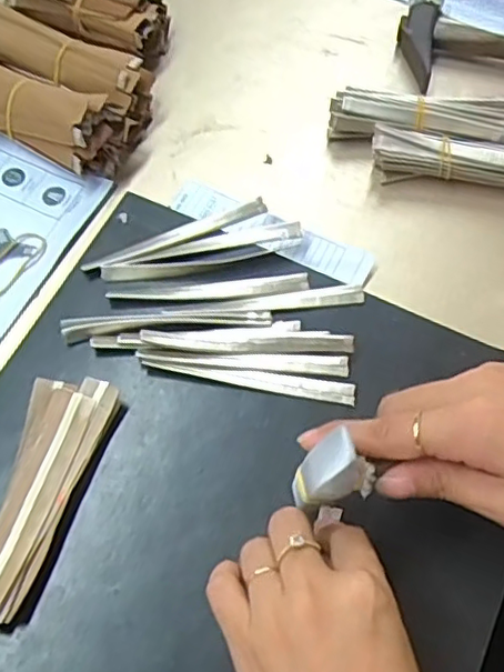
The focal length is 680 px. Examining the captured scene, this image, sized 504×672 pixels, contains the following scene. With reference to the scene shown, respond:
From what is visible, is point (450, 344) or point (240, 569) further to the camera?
point (450, 344)

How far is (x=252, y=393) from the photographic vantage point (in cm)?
39.3

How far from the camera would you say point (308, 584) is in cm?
27.7

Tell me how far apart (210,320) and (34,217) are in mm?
157

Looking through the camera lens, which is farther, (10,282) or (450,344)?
(10,282)

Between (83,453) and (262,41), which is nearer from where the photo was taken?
(83,453)

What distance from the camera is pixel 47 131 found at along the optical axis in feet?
1.52

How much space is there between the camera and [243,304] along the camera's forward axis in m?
0.41

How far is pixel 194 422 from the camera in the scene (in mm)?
389

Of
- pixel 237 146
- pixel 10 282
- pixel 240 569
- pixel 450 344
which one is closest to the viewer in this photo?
pixel 240 569

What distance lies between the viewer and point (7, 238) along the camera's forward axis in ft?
1.54

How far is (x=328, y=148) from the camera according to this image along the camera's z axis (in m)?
0.51

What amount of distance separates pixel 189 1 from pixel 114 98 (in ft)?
0.46

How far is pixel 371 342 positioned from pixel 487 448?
13.7 centimetres

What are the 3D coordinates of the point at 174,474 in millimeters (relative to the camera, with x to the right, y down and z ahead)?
(-42, 76, 376)

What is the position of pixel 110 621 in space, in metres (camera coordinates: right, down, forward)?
(-0.070, 0.142, 0.343)

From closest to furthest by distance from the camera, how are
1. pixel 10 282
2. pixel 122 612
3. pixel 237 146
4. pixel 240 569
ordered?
pixel 240 569, pixel 122 612, pixel 10 282, pixel 237 146

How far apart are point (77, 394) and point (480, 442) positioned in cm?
21.9

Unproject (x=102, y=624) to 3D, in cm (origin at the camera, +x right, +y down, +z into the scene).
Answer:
(-7.4, 14.4, 34.2)

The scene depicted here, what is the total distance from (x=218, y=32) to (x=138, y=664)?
456 millimetres

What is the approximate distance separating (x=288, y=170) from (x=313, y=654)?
33.3 cm

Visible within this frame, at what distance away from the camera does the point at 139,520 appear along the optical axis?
366mm

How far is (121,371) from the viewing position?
0.40m
